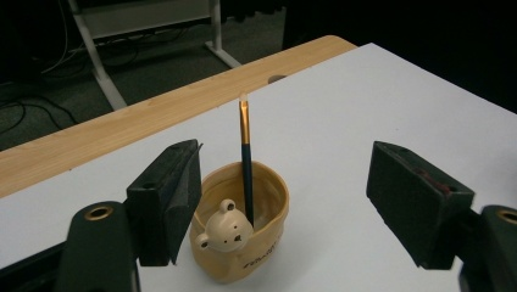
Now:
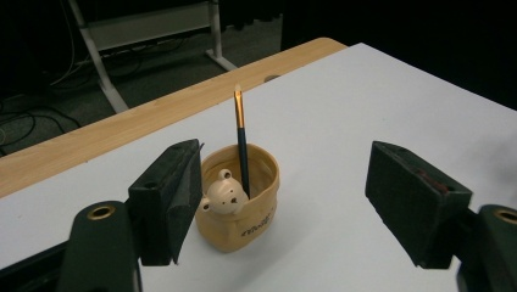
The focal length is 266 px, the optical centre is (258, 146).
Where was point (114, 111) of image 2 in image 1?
[109, 104]
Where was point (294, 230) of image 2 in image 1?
[301, 257]
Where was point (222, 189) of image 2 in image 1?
[224, 222]
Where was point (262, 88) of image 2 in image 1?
[266, 90]
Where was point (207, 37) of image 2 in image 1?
[207, 28]
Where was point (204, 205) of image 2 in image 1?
[202, 242]
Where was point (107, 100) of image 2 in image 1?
[102, 91]
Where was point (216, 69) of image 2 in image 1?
[216, 63]
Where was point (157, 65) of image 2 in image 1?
[155, 55]
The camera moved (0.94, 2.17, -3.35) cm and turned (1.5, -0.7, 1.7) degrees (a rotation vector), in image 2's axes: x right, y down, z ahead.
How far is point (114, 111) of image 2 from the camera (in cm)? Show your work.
Same point in image 1: (109, 104)
Lens distortion: small
With the camera's turn undone = (109, 104) rotated by (-1.5, 0.7, -1.7) degrees = (113, 116)
Shift in y = 116 − 111 = 5 px, too small to triangulate
Depth ≈ 145.2 cm
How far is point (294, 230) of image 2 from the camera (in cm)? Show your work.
Same point in image 1: (301, 257)
Lens distortion: small
With the camera's turn undone = (301, 257) rotated by (-1.5, 0.7, -1.7) degrees = (308, 264)
Shift in y = 264 − 230 = 34 px
Pixels from centre = 264 − 146 = 118 px
Depth = (focal length × move down − pixels from centre × move ahead) ÷ shift = (266 × 2.17 − 118 × (-3.35)) ÷ 34 = (577.22 − (-395.3)) ÷ 34 = 972.52 ÷ 34 = 28.6 cm
